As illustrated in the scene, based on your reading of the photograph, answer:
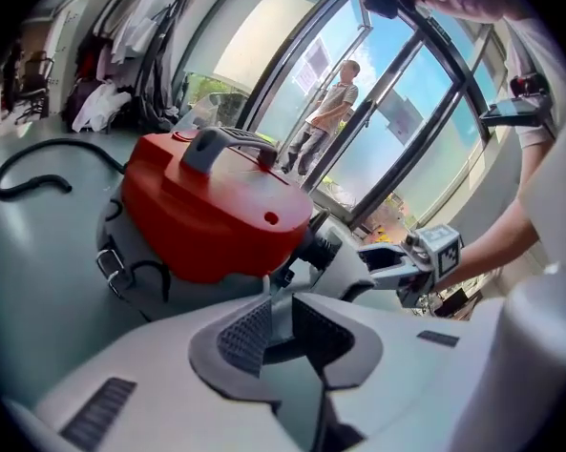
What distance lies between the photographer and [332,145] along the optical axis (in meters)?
1.240

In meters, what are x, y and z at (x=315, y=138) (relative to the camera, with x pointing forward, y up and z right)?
(1.218, 0.821, 0.304)

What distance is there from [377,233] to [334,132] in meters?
1.233

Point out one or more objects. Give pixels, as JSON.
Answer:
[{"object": "windows", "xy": [300, 88]}, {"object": "black hose", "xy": [33, 184]}]

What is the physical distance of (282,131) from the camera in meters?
1.223

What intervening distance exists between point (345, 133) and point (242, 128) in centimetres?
96.1

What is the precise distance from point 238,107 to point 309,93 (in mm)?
712

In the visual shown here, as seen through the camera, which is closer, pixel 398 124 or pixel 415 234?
pixel 415 234

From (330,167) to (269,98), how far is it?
34.30 inches

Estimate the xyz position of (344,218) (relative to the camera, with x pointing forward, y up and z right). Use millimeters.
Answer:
(1665, 88, 738)

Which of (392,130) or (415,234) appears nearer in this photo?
(415,234)

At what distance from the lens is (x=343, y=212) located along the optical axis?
1621 mm

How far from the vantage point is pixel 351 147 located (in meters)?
1.235

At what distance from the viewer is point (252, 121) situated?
1152 mm

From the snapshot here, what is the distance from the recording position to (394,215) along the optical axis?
144.1 centimetres

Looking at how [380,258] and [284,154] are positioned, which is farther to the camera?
[284,154]

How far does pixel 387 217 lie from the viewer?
5.078 feet

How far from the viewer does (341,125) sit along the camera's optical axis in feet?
3.771
